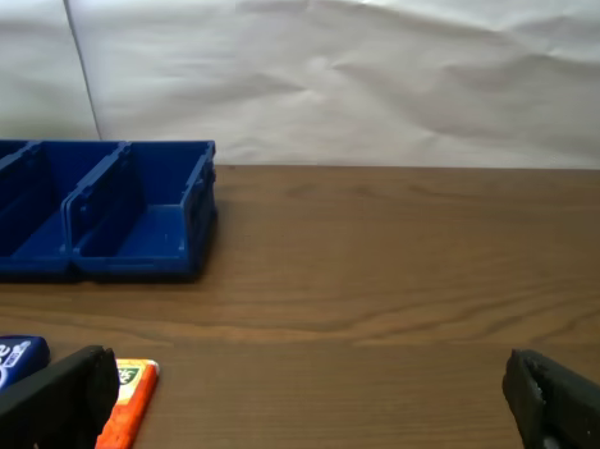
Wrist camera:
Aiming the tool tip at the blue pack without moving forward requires 20.3 cm left and 13.3 cm down.
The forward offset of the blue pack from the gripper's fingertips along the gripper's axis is 12.3 cm.
